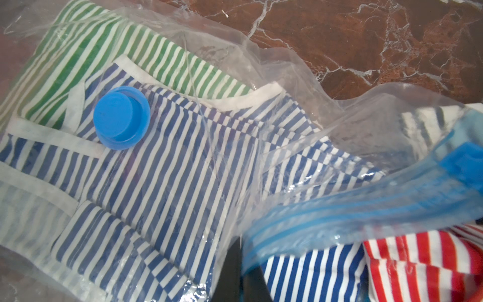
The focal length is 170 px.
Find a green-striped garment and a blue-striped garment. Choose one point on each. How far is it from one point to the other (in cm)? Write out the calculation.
Green-striped garment: at (89, 36), depth: about 17.1 cm
Blue-striped garment: at (160, 190), depth: about 14.5 cm
Difference across the image: about 16.4 cm
Depth difference = 17.1 - 14.5 = 2.6 cm
Total distance = sqrt(difference across the image^2 + depth difference^2) = sqrt(16.4^2 + 2.6^2) = 16.6 cm
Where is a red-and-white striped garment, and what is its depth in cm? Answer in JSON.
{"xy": [426, 266], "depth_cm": 13.2}
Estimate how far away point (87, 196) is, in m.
0.144
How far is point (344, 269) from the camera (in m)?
0.136
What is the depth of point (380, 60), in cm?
19.4
